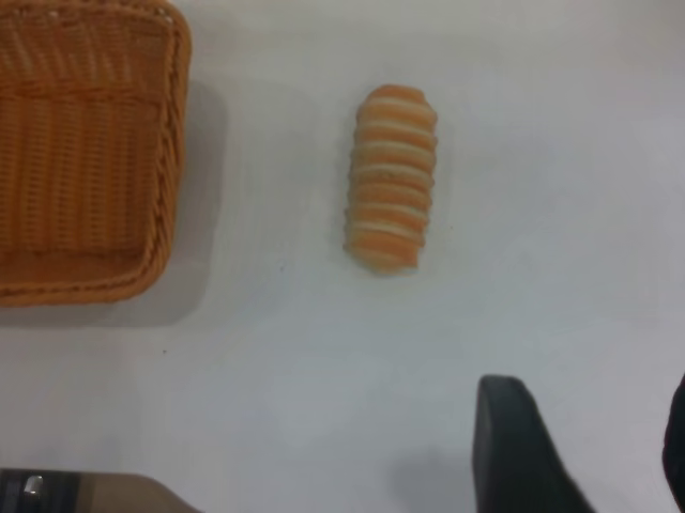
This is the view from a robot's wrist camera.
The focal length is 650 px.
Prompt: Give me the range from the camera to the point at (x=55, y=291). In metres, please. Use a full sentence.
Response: In camera coordinates, the point at (x=55, y=291) has a depth of 0.388 m.

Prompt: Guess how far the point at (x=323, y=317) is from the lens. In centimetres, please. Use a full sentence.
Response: The z-distance from the camera to the point at (x=323, y=317) is 47.8 cm.

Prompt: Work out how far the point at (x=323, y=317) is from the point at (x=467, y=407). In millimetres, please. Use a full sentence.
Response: Between the point at (x=323, y=317) and the point at (x=467, y=407), the distance is 120 mm.

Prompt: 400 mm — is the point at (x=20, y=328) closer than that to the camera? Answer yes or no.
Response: no

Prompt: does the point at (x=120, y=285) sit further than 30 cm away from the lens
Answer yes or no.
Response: yes

